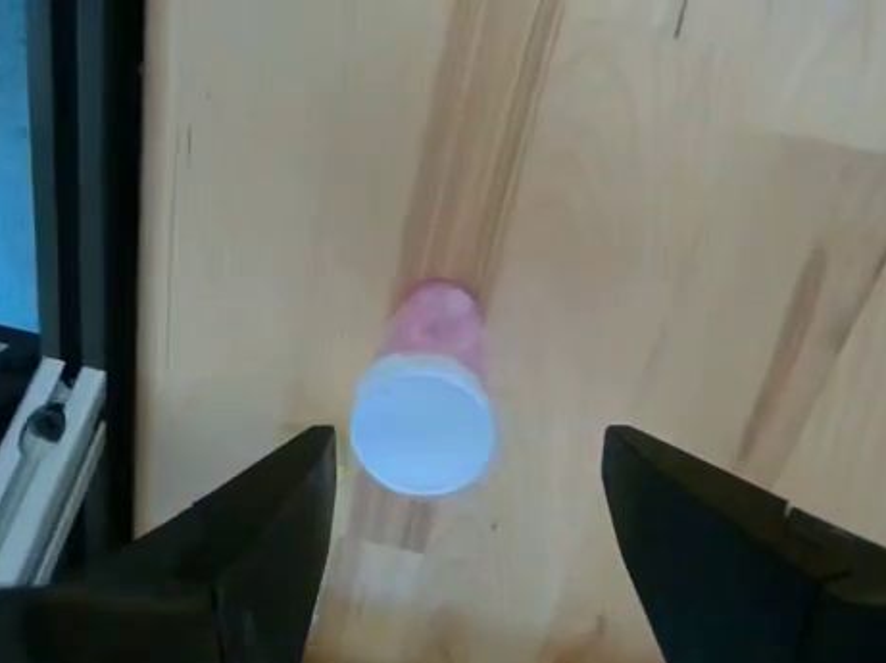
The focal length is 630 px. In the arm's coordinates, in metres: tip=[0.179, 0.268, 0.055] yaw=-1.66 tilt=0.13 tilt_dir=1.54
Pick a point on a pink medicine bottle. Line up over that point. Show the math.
Pink medicine bottle: pixel (425, 416)
Where the gripper would land: (487, 448)
Error right in the picture ~ -0.011 m
Error up in the picture ~ 0.007 m
Picture right, in the arm's axes = (cos(yaw), sin(yaw)) = (cos(-1.66), sin(-1.66)) = (-0.089, -0.996)
Picture up, in the arm's axes = (-sin(yaw), cos(yaw)) = (0.996, -0.089)
Move = error right * picture right + error up * picture up = -0.011 * (-0.089, -0.996) + 0.007 * (0.996, -0.089) = (0.008, 0.010) m
Goal = tip + move = (0.179, 0.268) + (0.008, 0.010) = (0.187, 0.278) m
Length of the move = sqrt(0.008**2 + 0.010**2) = 0.013 m
Already lined up (within 0.02 m)? 0.013 < 0.02, so yes
